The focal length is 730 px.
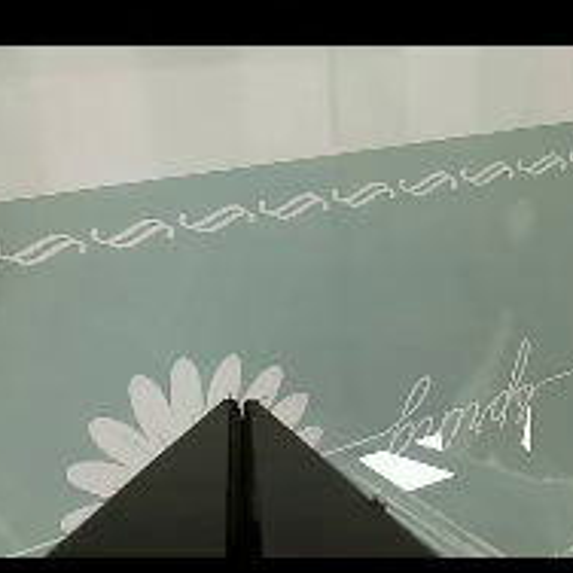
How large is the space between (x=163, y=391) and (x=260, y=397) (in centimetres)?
4.5

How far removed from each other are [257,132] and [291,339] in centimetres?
8.9

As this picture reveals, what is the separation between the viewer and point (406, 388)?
35.5cm

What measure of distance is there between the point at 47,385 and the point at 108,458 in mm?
41

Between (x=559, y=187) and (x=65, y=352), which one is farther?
(x=559, y=187)

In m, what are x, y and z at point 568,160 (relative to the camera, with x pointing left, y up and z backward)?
(-0.142, 0.064, -0.379)

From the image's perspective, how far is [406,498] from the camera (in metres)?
0.369

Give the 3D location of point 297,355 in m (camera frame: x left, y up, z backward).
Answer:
(-0.005, -0.030, -0.322)

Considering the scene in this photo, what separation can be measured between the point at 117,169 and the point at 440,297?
0.168m

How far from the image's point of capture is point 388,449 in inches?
14.06

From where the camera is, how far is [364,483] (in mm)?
353

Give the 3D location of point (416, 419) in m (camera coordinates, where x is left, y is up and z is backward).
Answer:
(-0.064, -0.065, -0.362)

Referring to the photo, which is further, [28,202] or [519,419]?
[519,419]

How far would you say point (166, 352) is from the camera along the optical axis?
29.1 centimetres

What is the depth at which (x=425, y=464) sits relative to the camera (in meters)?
0.370

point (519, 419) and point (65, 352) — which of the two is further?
point (519, 419)

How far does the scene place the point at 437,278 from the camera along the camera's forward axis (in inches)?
13.84

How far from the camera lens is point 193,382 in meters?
0.299

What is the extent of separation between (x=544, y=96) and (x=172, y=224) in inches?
7.79

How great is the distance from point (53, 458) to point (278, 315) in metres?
0.108

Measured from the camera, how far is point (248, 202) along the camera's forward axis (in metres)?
0.296
